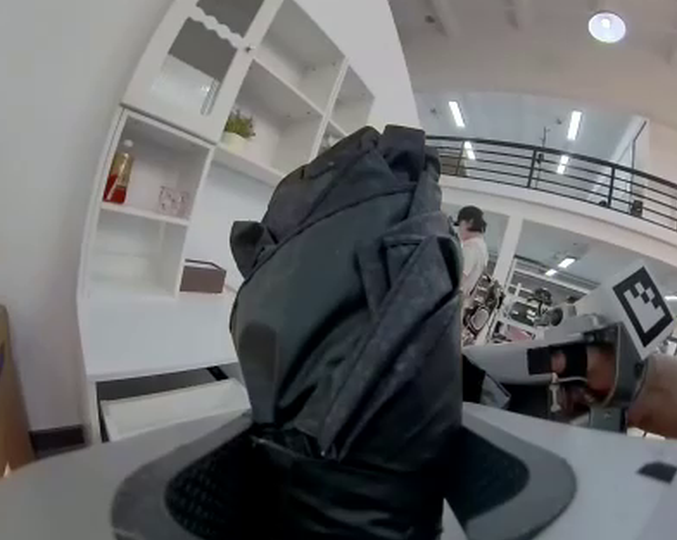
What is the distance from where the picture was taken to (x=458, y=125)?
14.648 feet

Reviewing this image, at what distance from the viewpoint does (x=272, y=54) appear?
95.3 cm

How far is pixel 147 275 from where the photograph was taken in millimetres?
842

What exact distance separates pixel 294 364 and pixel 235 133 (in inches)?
38.77

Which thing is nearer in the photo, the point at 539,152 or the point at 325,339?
the point at 325,339

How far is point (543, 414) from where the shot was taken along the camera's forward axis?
0.513 feet

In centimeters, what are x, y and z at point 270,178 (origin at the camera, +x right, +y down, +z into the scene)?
(-28.3, -38.0, 102.9)

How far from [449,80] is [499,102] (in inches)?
42.13

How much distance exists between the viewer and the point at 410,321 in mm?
72

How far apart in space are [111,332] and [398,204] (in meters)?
0.66

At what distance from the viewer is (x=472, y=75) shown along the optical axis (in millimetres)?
3913

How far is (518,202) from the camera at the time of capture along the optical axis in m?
3.45

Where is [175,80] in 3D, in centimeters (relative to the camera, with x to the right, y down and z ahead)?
(-44.1, -51.4, 54.5)

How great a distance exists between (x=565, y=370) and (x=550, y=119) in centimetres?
585.7

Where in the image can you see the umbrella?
(358, 328)

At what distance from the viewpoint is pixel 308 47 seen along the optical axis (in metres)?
0.96

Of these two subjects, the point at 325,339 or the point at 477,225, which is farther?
the point at 477,225

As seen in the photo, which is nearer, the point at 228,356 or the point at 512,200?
the point at 228,356
